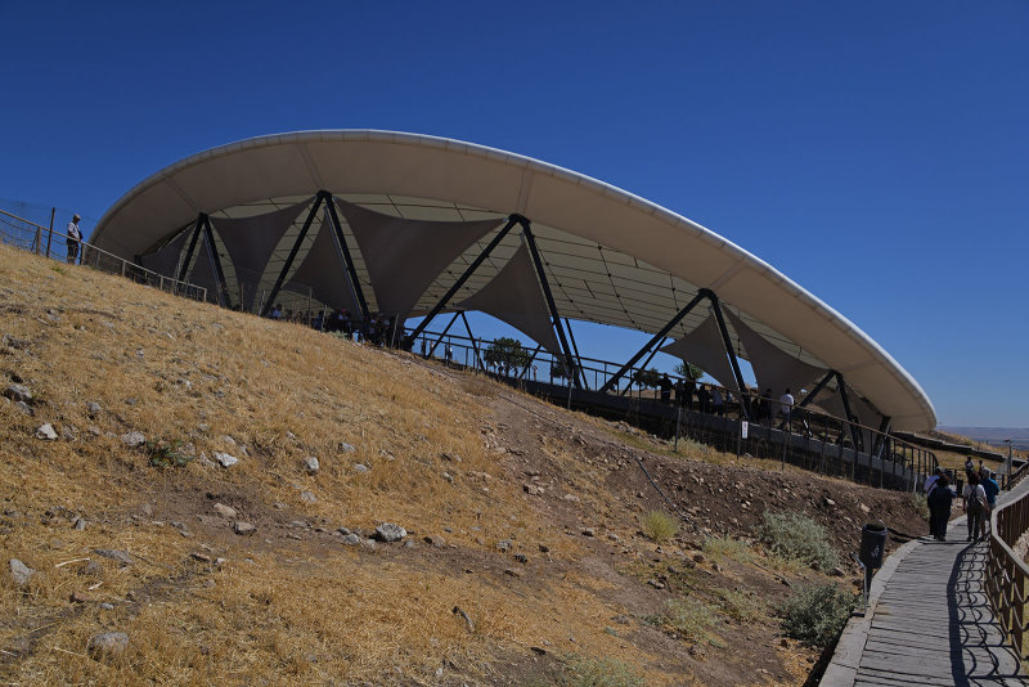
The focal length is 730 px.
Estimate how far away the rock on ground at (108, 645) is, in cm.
498.8
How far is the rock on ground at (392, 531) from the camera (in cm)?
893.8
